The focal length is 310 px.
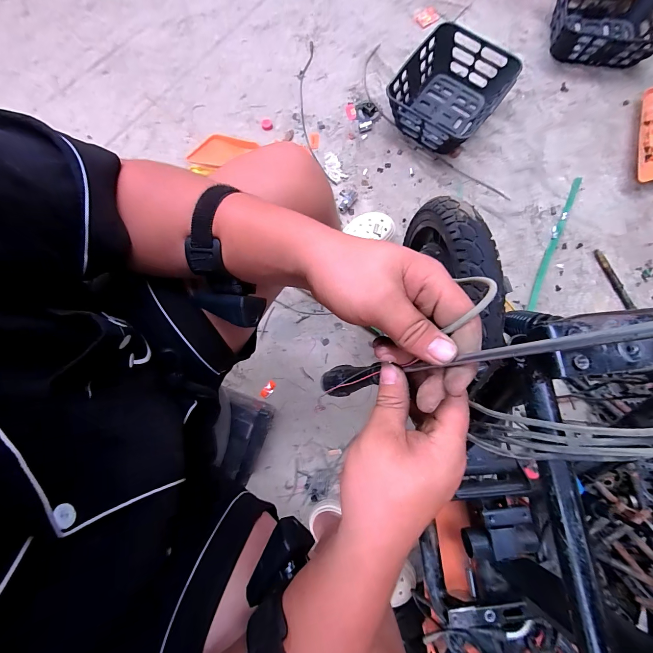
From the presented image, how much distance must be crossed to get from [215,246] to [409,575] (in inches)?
32.24

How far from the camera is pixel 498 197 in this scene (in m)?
0.93

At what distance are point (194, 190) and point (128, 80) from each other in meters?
1.09

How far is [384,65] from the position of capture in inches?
39.38

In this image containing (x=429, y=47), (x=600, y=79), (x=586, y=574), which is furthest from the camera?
(x=600, y=79)

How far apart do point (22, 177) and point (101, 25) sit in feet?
4.23

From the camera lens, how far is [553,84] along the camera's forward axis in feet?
3.35

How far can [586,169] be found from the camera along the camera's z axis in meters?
0.95

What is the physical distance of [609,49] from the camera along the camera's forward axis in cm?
97.1

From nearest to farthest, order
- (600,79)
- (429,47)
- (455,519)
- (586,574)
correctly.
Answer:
(586,574)
(455,519)
(429,47)
(600,79)

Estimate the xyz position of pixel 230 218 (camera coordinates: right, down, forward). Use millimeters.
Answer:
(-77, -86, 246)

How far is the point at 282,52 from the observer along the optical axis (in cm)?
101.1

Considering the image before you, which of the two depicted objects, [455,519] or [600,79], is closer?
[455,519]

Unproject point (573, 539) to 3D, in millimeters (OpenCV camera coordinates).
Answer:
(142, 123, 177)

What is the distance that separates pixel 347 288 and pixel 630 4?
67.97 inches

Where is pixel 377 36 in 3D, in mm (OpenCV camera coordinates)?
(173, -980, 1046)

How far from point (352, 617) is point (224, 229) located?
28.0cm

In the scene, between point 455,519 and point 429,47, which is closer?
point 455,519

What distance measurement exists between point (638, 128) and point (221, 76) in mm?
1335

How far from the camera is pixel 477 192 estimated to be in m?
0.93

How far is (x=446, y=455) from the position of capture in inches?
7.51

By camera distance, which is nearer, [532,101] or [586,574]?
[586,574]

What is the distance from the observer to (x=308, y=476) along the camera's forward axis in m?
0.78
